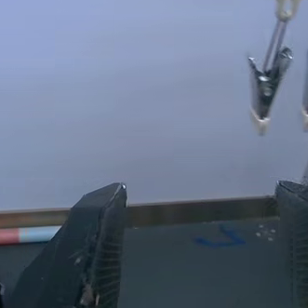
Tell which is farther away: pixel [76, 268] or pixel [293, 267]. Answer: pixel [293, 267]
Tell me the distance from the viewpoint to pixel [89, 208]. Answer: around 3.1 in
how far away is pixel [299, 242] from the camera in this shot Answer: around 3.3 in
What's the straight distance from pixel [89, 208] over to pixel [293, 267]? Answer: around 2.1 in
Measure the straight-line distance from pixel [76, 268] to pixel [299, 242]. Answer: around 2.0 in
If I'm looking through this camera, how far away is pixel [60, 244]? Answer: around 2.8 in
